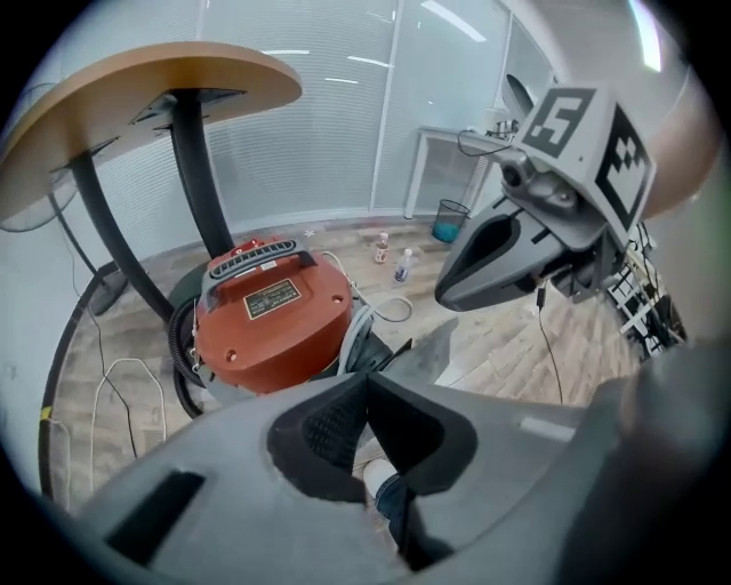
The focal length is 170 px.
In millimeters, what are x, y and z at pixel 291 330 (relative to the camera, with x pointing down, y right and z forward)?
(40, -69, 151)

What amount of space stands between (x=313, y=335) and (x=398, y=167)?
1410 millimetres

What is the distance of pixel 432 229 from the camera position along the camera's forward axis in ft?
4.408

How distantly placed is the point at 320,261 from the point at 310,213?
111.7cm

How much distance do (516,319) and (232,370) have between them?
1.166m

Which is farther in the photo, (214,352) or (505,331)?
(505,331)

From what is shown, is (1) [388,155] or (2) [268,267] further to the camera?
(1) [388,155]

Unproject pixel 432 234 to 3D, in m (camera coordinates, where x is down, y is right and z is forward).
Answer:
(-0.419, 0.527, 1.276)

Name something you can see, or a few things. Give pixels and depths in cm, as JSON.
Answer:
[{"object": "red vacuum cleaner", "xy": [273, 315], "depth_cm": 16.1}, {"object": "blue bin", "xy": [450, 218], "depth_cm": 112.2}]

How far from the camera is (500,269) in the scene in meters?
0.100

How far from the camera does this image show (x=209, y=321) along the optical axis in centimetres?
14.4

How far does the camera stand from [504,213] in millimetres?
117

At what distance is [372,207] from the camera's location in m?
1.314

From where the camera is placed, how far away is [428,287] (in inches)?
33.72

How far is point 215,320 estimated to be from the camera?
0.476 ft

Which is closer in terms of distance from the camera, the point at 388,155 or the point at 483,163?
the point at 388,155

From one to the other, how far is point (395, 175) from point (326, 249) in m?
0.825

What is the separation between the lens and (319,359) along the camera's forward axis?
170mm
